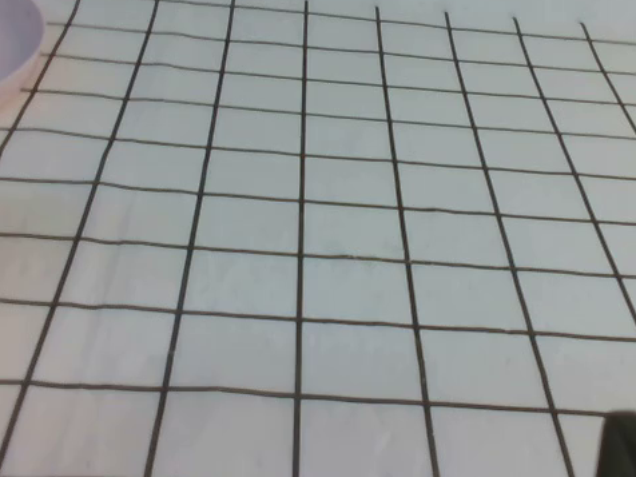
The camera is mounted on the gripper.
camera range to the point at (206, 416): 29.4 cm.
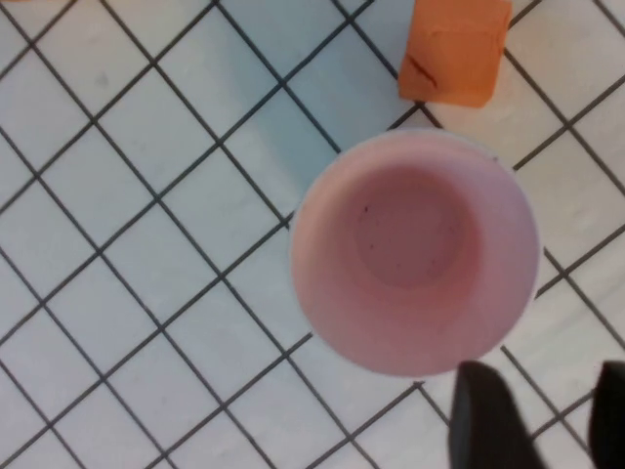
camera range to the point at (387, 124): 29.9 cm.
